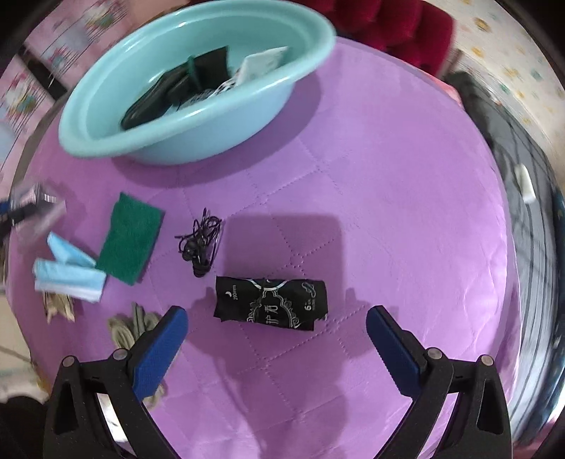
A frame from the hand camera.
Q1. What's the distance to the spot at (194, 306) from the camera position? Tell me briefly.
A1. Looking through the camera, the spot at (194, 306) is about 0.156 meters away.

Q2. What's the as-the-crow-flies distance from the spot at (323, 214) to the spot at (339, 268)? Tell me briefly.
A2. The straight-line distance between the spot at (323, 214) and the spot at (339, 268) is 0.043 meters.

Q3. What's the straight distance from the spot at (226, 249) over to the spot at (194, 306)? Tell me briefly.
A3. The spot at (194, 306) lies at a distance from the spot at (226, 249) of about 0.052 meters.

Q4. Judge whether the spot at (323, 214) lies more than 0.28 meters away from the camera.
A4. no

Q5. Could you estimate how far the spot at (279, 349) is from the camera? Tell me briefly.
A5. The range from the camera to the spot at (279, 349) is 0.147 meters.

